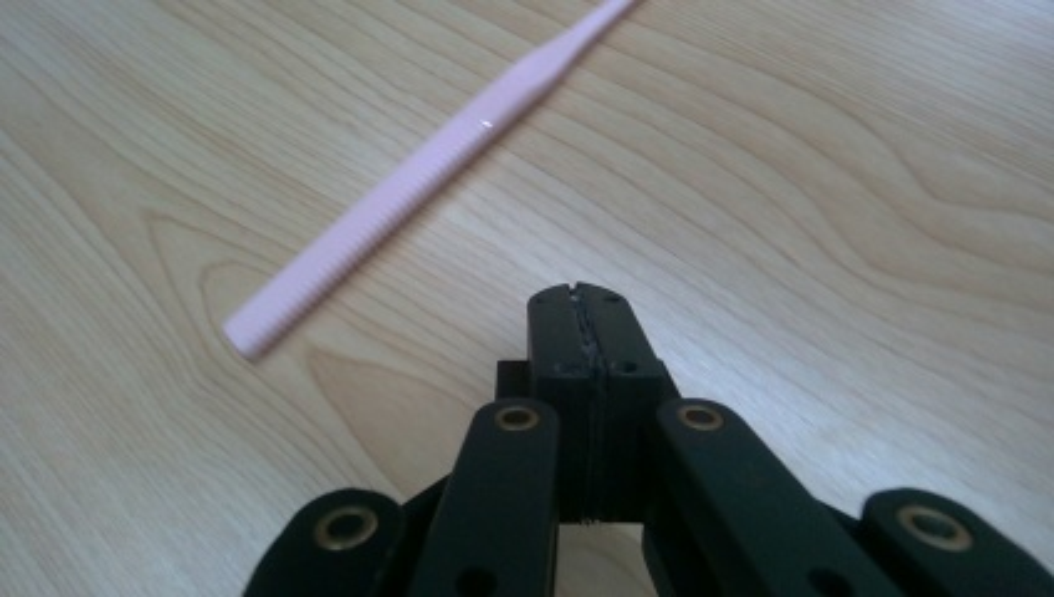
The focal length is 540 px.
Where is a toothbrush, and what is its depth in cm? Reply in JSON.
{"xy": [304, 279], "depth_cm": 13.9}
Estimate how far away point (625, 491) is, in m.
0.08
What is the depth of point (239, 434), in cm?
13.3
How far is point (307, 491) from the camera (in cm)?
12.6
